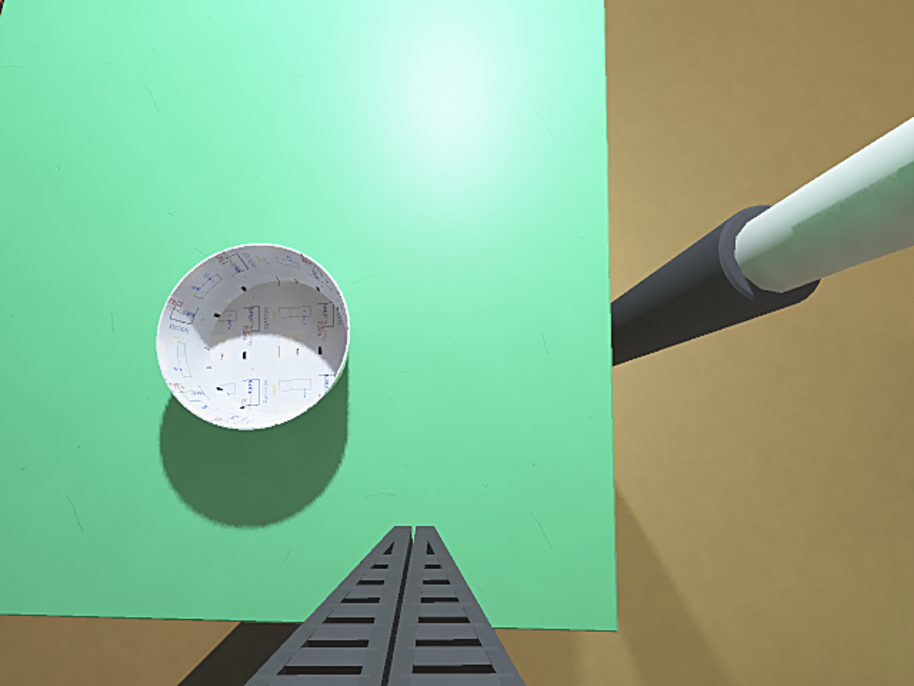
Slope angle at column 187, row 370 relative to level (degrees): 78 deg
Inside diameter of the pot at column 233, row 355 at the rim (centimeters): 12.9 centimeters
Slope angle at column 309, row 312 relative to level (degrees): 0 deg
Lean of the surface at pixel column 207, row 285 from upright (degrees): 12 deg
